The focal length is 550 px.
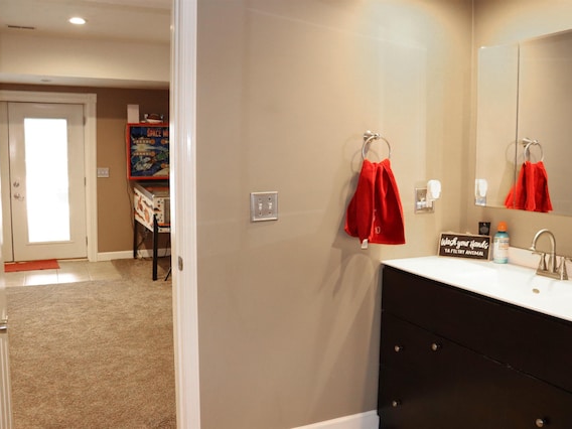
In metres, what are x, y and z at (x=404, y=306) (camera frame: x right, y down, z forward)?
(0.53, 0.41, 2.46)

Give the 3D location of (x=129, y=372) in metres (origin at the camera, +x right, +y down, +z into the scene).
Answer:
(-0.97, 0.97, 3.40)

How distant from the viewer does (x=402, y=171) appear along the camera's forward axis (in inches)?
103

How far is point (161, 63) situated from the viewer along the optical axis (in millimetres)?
5991

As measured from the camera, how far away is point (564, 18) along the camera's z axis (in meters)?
2.28

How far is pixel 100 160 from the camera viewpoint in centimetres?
670

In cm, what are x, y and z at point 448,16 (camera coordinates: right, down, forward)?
(79, -96, 268)

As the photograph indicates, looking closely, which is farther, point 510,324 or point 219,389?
point 219,389

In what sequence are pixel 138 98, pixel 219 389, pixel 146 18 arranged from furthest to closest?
pixel 138 98 > pixel 146 18 > pixel 219 389

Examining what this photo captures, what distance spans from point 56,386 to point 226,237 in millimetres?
1683

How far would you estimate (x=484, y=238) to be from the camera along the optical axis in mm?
2632

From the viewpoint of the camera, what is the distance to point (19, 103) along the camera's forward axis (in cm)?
641

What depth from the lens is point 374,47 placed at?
8.21ft

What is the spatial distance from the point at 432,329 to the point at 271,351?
696mm

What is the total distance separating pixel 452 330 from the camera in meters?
2.16

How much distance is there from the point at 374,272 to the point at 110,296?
327 centimetres

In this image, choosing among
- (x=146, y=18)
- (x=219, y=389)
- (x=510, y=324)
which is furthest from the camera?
(x=146, y=18)

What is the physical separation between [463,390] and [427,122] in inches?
49.3

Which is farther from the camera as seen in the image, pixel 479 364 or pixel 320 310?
pixel 320 310

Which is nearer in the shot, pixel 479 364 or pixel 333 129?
pixel 479 364

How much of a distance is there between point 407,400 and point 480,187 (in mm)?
1081

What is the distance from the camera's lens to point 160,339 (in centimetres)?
395

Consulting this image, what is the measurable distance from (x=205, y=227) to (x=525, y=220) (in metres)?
1.44
